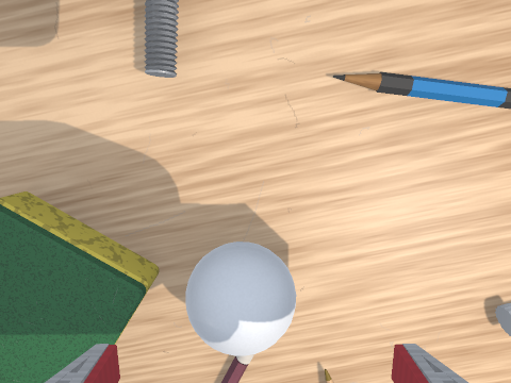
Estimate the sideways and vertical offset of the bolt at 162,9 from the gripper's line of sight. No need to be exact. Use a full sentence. Aligning the claw with the bolt at 162,9 in the tool frame takes 3 centimeters to the left and 11 centimeters up.
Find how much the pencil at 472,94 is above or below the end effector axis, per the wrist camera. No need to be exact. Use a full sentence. According to the wrist camera, the pencil at 472,94 sits relative to the claw's center line at 8 centimeters up.
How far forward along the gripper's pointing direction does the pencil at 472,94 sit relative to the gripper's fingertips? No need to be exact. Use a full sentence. In the gripper's forward direction, the gap from the tips to the pencil at 472,94 measures 5 centimeters.
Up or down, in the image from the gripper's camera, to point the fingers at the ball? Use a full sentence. To face the ball head-on, the arm should shift in its camera frame up.
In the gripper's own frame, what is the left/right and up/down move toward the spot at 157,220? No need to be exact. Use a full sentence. Lining the jaws up with the spot at 157,220 requires a translation of 4 centimeters to the left and 3 centimeters up.
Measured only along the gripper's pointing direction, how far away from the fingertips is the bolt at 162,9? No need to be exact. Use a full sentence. Along the tool axis, the bolt at 162,9 sits beyond the tool tip by 4 centimeters.
